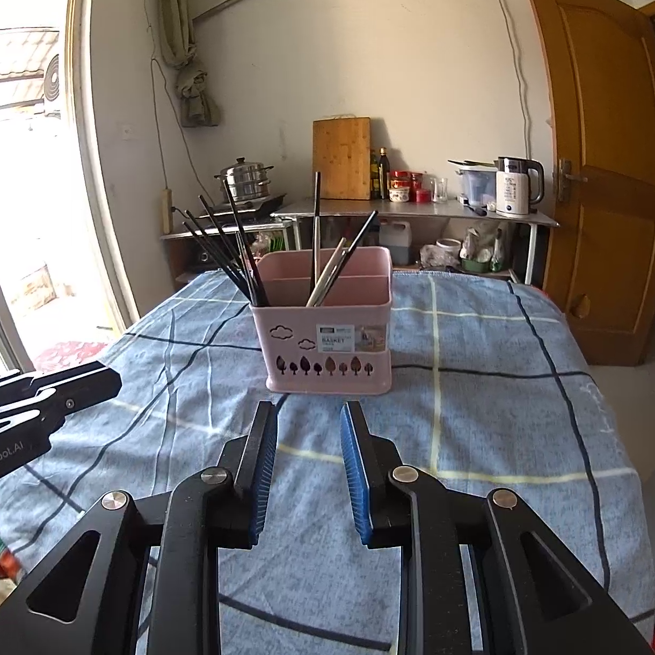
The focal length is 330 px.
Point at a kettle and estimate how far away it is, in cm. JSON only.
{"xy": [515, 200], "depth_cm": 100.2}
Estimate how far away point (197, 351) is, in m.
0.475
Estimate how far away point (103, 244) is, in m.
1.330
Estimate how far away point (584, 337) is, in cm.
121.6
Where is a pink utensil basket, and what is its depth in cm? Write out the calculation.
Location: (330, 348)
Edges: (254, 321), (389, 321)
Apparent span = 389 − 254 = 135 px
Real span ≈ 14.0 cm
Distance = focal length × real span / apparent span = 330 × 14.0 / 135 = 34.2 cm
